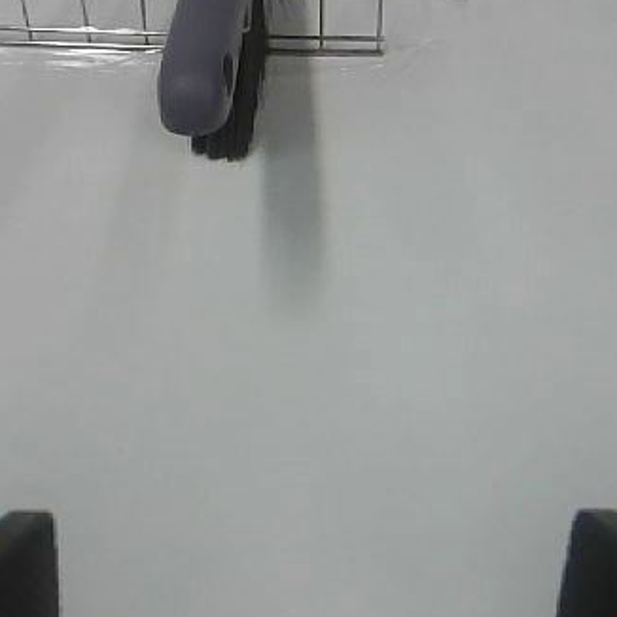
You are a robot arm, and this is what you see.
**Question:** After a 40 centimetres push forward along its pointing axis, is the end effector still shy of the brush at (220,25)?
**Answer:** no

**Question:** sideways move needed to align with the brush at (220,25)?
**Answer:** left: 3.0 centimetres

